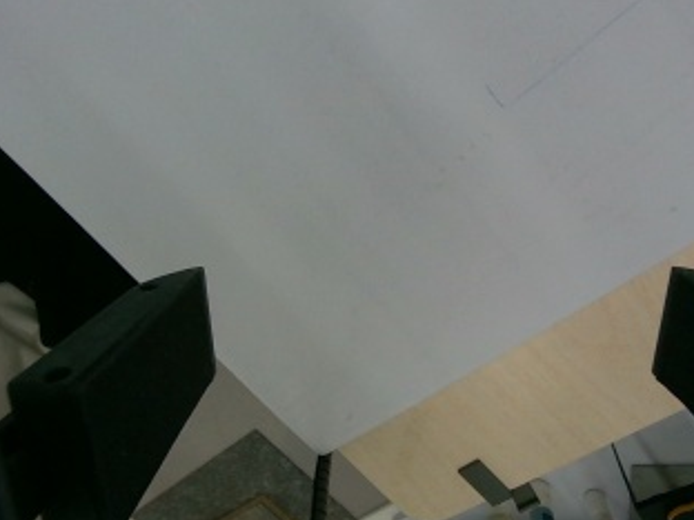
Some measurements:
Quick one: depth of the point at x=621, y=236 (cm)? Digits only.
28.4
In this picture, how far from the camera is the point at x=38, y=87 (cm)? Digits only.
33.1
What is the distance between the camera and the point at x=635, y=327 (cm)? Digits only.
31.8
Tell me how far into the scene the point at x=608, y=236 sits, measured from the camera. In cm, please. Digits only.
28.6
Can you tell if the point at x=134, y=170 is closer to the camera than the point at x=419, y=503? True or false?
true
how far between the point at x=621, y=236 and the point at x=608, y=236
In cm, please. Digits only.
0.8
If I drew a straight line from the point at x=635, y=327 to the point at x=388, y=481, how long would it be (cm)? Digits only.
24.1
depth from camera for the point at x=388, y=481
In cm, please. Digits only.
42.0
